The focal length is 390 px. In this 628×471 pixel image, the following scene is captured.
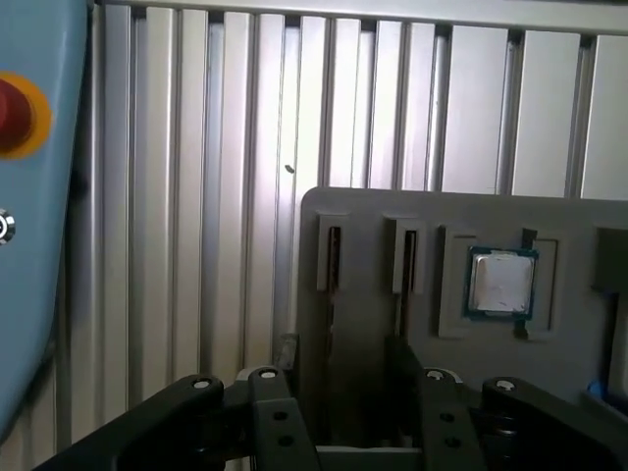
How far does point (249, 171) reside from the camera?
0.207 metres

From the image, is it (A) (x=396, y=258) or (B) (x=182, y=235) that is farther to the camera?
(B) (x=182, y=235)

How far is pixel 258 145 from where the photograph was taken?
0.206 m

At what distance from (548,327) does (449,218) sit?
0.078 meters

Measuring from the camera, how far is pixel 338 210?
200 mm

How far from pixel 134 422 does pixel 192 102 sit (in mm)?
164

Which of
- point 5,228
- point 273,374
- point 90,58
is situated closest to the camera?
point 273,374

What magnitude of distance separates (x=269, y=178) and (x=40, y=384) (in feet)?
0.560

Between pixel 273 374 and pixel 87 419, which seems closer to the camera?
pixel 273 374

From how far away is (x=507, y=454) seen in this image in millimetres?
103

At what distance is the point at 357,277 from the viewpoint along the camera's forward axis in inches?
8.01

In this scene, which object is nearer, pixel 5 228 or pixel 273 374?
pixel 273 374

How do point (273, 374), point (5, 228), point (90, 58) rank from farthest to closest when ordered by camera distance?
point (90, 58) > point (5, 228) > point (273, 374)

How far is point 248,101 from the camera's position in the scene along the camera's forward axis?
0.669 feet

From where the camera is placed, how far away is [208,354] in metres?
0.214

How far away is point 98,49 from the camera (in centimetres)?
19.9

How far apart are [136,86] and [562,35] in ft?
0.747

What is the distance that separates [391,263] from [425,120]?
0.260 ft

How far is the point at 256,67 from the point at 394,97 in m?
0.075

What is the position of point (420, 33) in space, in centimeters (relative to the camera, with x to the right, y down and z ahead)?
(5.6, -10.9, 20.3)

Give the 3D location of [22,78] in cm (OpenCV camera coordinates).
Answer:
(-12.8, -7.1, 16.8)

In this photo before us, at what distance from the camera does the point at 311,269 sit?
20.4 cm

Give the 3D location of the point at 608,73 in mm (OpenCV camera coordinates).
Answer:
(159, -90, 208)
